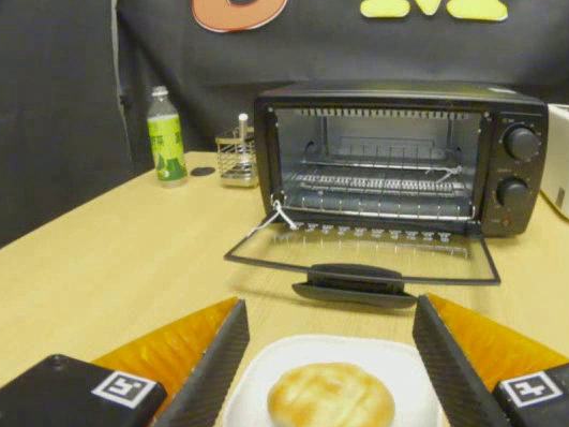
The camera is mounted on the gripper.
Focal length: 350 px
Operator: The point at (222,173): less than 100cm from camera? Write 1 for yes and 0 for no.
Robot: 1
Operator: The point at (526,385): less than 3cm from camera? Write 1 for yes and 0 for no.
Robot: 0
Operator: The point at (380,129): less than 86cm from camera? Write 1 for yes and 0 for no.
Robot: 1
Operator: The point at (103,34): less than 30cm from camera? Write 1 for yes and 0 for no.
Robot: 0
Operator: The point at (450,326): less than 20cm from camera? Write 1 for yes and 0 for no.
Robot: 1
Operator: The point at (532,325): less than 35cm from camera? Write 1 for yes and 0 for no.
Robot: 1
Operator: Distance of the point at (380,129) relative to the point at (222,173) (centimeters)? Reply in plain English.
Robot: Looks like 28.6cm.
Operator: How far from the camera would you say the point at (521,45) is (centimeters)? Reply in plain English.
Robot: The camera is 55.8cm from the point at (521,45).
